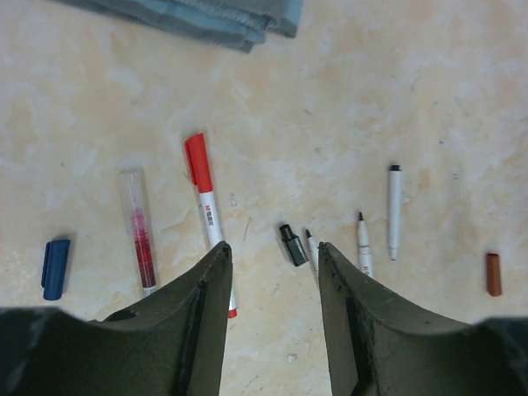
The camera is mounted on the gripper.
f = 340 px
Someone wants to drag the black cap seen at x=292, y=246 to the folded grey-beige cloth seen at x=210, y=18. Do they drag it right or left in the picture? left
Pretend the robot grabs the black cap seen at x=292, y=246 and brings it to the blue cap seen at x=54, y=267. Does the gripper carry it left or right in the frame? left
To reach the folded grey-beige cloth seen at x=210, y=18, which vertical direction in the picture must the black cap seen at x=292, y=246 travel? up
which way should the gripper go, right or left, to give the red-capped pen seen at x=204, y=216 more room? right
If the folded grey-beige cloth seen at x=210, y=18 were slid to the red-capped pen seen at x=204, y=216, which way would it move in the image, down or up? down
